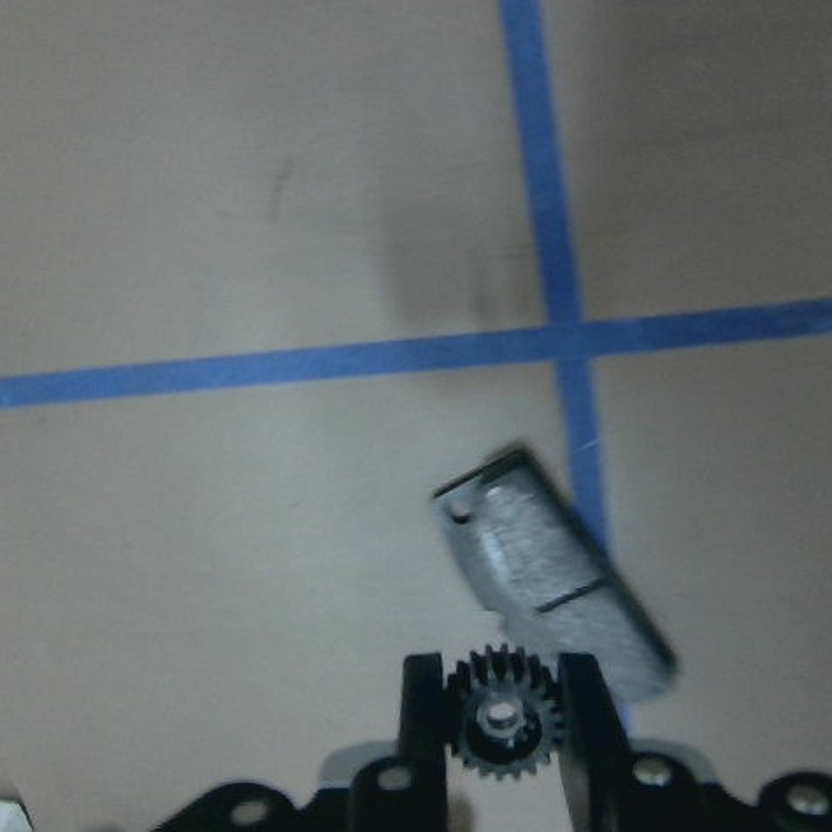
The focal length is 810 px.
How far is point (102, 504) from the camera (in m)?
0.255
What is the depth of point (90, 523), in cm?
25.8
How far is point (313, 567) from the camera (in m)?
0.256
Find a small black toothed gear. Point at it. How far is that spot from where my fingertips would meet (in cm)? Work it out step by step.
Where the fingertips would meet: at (499, 705), depth ≈ 16.0 cm
Small black toothed gear: at (504, 704), depth ≈ 14.1 cm
Ahead = object depth − fingertip depth = 14.1 − 16.0 = -1.9 cm
Right of the fingertips ≈ -0.1 cm
Down from the fingertips ≈ -0.7 cm
Distance = √(ahead² + right² + down²) = √((-1.9)² + (-0.1)² + (-0.7)²) = 2.0 cm
